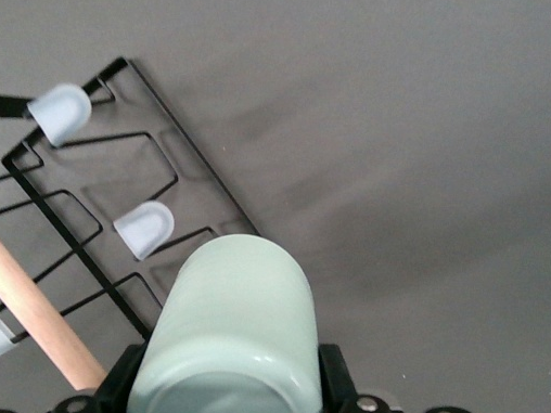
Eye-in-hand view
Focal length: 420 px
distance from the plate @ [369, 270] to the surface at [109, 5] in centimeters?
not in frame

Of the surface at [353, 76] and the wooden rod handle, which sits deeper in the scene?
surface at [353, 76]

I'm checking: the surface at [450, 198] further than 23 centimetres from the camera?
yes

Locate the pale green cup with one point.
[233, 362]

